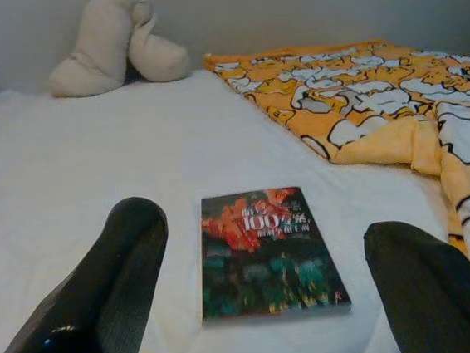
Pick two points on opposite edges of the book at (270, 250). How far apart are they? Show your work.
Physical size ≈ 13.8 cm
Endpoints: (202, 260), (324, 244)
Apparent size = √((324 - 202)² + (260 - 244)²) = 123 px
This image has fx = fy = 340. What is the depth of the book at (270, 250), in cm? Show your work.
Depth = focal length · physical size / apparent size = 340 · 13.8 / 123 = 38.1 cm
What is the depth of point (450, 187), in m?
0.423
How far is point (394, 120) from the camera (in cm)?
63.1
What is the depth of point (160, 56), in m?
1.087
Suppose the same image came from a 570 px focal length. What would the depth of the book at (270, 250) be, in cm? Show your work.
Depth = focal length · physical size / apparent size = 570 · 13.8 / 123 = 64.0 cm
